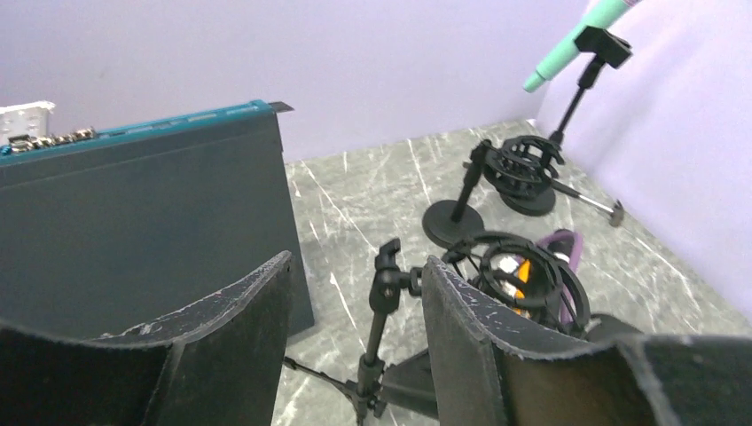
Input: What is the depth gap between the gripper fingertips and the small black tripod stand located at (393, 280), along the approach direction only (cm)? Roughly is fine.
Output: 4cm
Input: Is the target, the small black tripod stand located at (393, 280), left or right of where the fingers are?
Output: right
